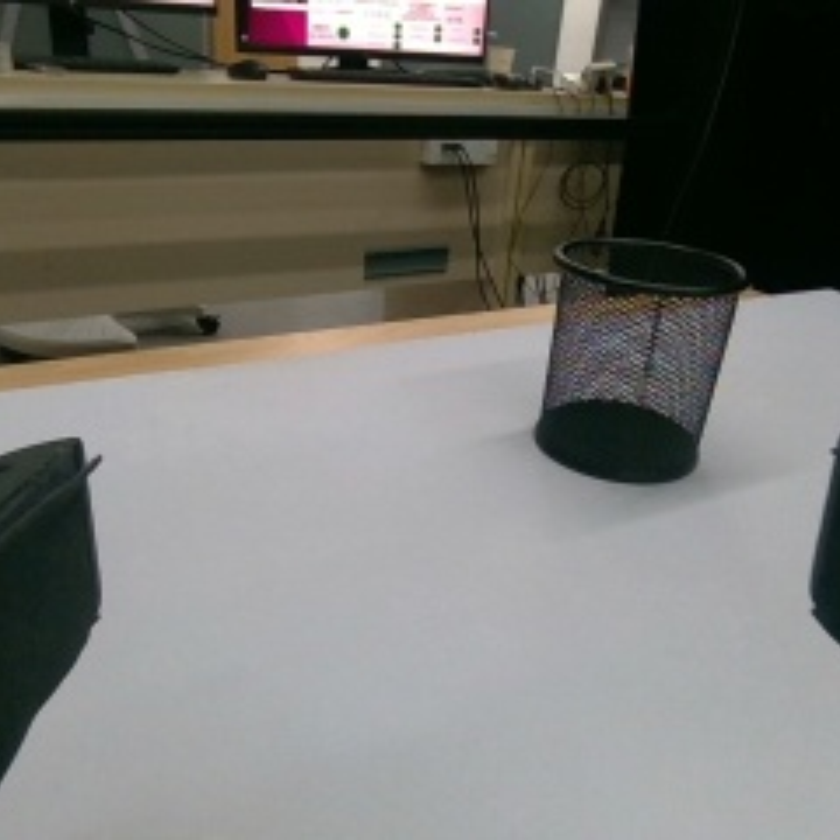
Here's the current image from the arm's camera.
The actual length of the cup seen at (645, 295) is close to 13 cm.
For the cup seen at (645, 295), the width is 8 cm.
